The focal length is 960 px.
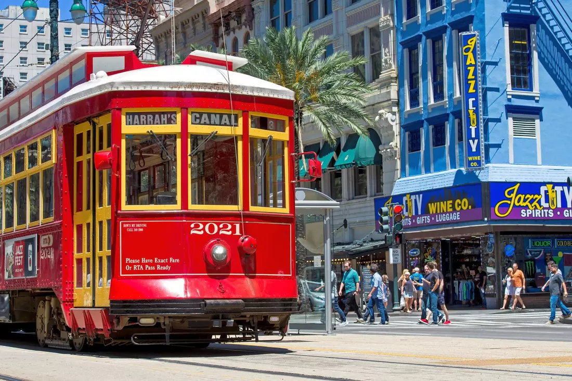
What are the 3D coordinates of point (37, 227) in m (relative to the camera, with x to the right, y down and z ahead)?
(-3.68, 0.55, 14.27)

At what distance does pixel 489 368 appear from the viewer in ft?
34.5

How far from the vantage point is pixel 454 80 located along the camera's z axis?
34.8 metres

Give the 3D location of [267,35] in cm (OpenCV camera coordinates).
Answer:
(-67, -547, 3400)

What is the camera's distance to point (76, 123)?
527 inches

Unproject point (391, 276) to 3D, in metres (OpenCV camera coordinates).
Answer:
(4.17, 3.40, 38.19)

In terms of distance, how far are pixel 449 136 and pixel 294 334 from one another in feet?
58.1

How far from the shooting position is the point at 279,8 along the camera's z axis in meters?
44.6

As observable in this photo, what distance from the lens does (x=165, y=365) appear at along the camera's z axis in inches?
446

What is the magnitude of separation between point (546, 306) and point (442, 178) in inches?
229

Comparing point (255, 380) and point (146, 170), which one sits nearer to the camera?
point (255, 380)

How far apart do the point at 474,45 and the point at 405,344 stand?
19.4 metres

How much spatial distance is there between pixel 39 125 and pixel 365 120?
23.3 metres

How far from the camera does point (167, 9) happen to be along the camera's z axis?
59625 mm

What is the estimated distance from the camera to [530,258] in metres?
33.8

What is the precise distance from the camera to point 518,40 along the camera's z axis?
34.2 metres

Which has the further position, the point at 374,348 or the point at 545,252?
the point at 545,252

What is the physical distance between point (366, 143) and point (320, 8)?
24.3 feet

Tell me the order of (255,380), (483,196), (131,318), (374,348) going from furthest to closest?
(483,196) → (374,348) → (131,318) → (255,380)

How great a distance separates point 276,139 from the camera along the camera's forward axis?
1299 cm

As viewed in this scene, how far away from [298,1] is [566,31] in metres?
13.1

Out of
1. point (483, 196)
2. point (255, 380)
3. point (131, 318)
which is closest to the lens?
point (255, 380)

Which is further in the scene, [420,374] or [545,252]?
[545,252]
